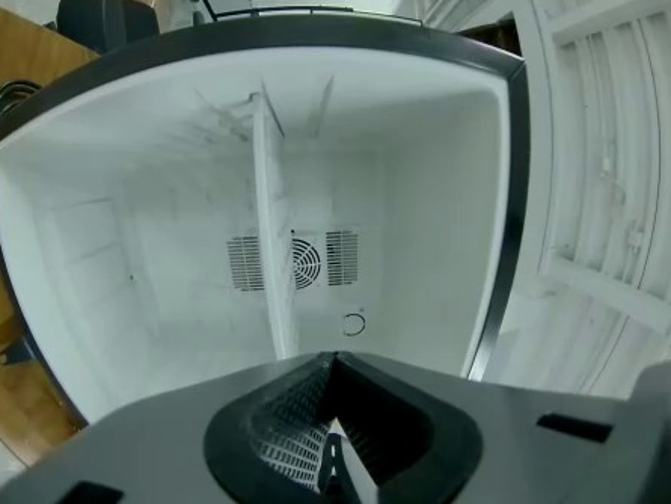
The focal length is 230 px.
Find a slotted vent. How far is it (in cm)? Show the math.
Pixel: (340, 243)
Edges: (342, 231), (342, 284)
Span in the image = 284 - 231 = 53 px
Actual span ≈ 8.3 cm
Depth = focal length * actual span / span in the image = 230 * 8.3 / 53 = 36.0 cm
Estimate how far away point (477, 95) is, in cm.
11.5
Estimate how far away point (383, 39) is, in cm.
8.9
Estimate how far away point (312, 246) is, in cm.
33.3
